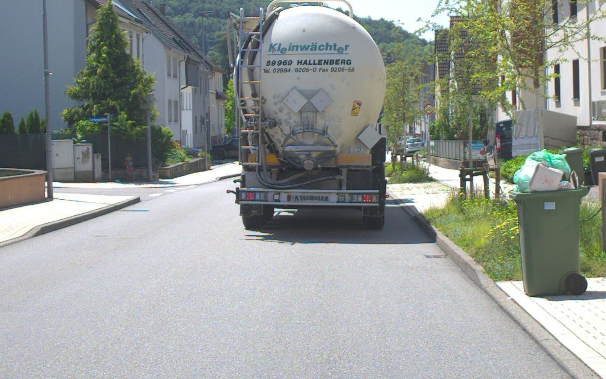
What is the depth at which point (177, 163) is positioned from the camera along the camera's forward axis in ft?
203

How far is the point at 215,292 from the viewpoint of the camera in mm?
14440

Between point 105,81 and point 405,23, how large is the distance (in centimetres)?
1133

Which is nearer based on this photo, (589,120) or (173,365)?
(173,365)

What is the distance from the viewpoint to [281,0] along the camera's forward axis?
22575mm

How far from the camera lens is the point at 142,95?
5194 cm

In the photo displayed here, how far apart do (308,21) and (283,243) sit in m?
3.57

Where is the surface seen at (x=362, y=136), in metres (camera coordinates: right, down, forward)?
(0.95, -0.85, 22.58)

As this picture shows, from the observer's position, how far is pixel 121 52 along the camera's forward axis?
52858 millimetres

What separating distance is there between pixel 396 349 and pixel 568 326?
1.78m

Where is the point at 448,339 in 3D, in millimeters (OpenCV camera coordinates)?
(1144, 1171, 11003)

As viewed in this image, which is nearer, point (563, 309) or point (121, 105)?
point (563, 309)

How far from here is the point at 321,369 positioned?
968 cm

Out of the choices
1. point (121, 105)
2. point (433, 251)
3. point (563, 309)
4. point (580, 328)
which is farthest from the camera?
point (121, 105)

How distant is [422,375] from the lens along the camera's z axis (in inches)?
369

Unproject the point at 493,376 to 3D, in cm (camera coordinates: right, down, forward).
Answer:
(127, 124, 939)

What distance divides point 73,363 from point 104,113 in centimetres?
4319

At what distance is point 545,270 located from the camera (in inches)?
531

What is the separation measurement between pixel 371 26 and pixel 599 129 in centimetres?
2533

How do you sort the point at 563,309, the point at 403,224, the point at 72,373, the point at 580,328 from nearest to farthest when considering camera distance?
1. the point at 72,373
2. the point at 580,328
3. the point at 563,309
4. the point at 403,224

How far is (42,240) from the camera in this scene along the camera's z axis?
2206 centimetres

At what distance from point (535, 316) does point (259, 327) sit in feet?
8.19

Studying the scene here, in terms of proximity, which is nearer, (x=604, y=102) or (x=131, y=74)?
(x=604, y=102)
